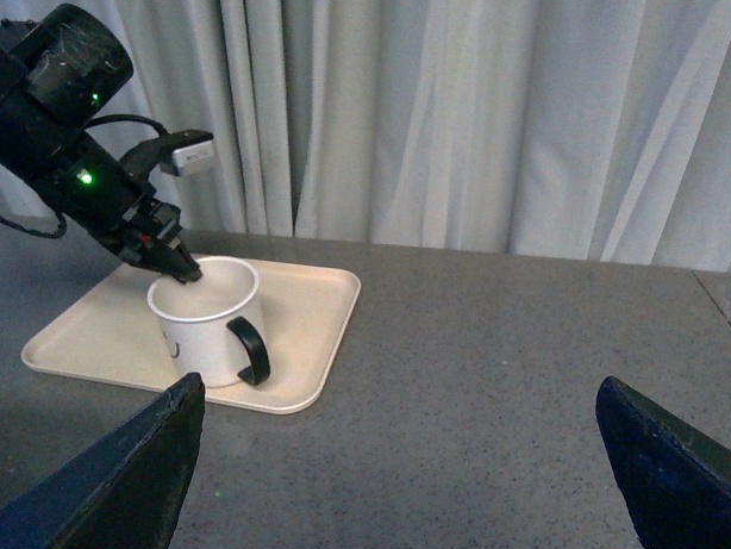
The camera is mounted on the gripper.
Q1. Give me the range from the camera to the spot at 73,344. Answer in a sentence.
A1. Measured from the camera, the spot at 73,344 is 478 mm away.

Q2. Depth ordering question: the spot at 337,120 in front of the spot at 227,426 relative to the camera? (yes/no)
A2. No

Q3. How far away from the viewer does the spot at 628,87 sit? Answer in a sentence.
A3. The range from the camera to the spot at 628,87 is 480 mm.

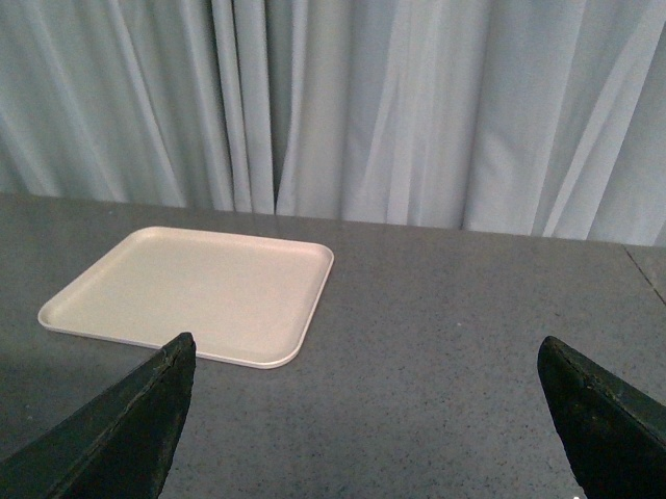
Q4. Give me the range from the camera to the spot at 267,201. Answer in a sentence.
A4. Measured from the camera, the spot at 267,201 is 680 mm away.

Q5. Depth ordering question: the spot at 74,395 in front of the spot at 581,78 relative to the camera? (yes/no)
A5. Yes

Q6. How far away from the viewer does the spot at 502,238 sit? Answer in a sentence.
A6. The range from the camera to the spot at 502,238 is 619 mm.

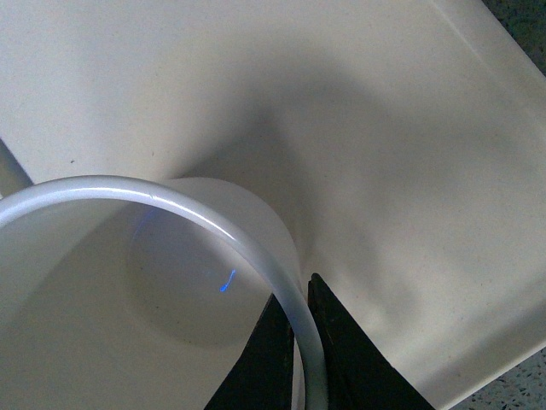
Q7. Give me the range from the camera to the spot at 271,145. Answer in a sentence.
A7. Measured from the camera, the spot at 271,145 is 150 mm away.

Q8. How far away from the viewer does the spot at 118,269 sit? Answer in a sentence.
A8. The range from the camera to the spot at 118,269 is 150 mm.

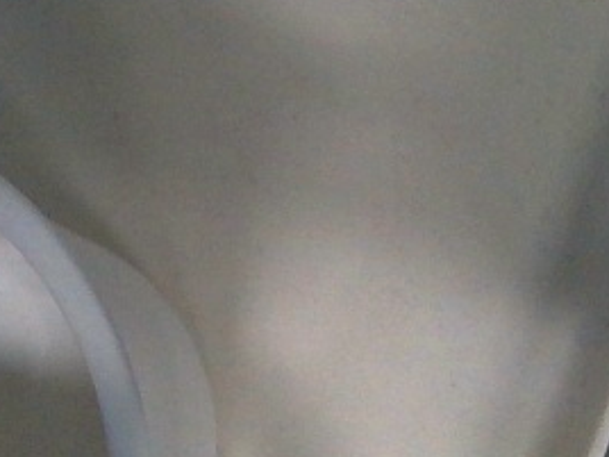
Q9. Give me the range from the camera to the spot at 196,319. Answer in a sentence.
A9. Measured from the camera, the spot at 196,319 is 172 mm away.

Q10. How far away from the viewer does the spot at 48,239 sit? Answer in a sentence.
A10. The range from the camera to the spot at 48,239 is 86 mm.

